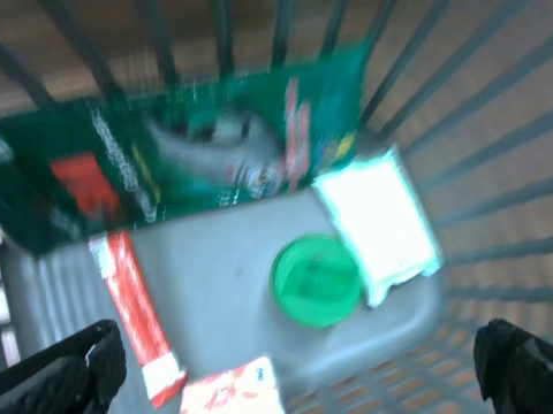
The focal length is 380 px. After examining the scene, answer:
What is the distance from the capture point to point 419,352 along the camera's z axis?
1.035 ft

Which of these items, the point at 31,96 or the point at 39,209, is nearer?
the point at 31,96

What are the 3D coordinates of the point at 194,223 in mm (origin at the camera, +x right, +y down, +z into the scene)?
(-74, 15, 348)

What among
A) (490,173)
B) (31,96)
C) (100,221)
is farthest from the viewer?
(100,221)

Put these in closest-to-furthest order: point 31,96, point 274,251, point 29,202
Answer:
1. point 31,96
2. point 29,202
3. point 274,251

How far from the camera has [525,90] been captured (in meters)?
0.204

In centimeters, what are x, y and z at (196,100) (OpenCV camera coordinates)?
(-5.2, -7.0, 25.0)

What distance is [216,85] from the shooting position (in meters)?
0.246

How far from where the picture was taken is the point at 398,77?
0.958 ft

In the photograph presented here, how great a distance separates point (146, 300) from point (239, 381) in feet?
0.337

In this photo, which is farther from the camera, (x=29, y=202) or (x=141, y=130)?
(x=29, y=202)

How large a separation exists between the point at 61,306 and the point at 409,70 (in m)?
0.343

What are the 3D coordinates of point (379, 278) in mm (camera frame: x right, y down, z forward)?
(90, 62, 318)

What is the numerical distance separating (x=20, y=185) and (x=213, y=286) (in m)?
0.163

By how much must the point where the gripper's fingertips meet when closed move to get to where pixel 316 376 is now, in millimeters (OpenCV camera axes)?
(28, 114, 226)

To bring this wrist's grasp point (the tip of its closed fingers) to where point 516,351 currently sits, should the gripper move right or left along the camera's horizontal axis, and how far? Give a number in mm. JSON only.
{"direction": "right", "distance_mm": 47}

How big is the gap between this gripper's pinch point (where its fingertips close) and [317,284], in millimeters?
167

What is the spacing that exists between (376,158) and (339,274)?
13.6cm

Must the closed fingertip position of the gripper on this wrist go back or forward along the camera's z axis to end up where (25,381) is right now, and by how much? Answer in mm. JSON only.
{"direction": "back", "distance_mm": 27}

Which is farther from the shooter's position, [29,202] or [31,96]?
[29,202]

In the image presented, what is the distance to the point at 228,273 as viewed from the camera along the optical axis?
0.341m

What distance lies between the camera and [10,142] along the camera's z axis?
239 mm

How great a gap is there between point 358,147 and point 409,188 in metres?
0.061

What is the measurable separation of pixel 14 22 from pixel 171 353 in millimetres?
248

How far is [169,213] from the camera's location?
336 millimetres

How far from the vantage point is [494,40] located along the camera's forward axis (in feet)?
0.694

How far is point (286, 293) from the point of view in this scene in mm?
258
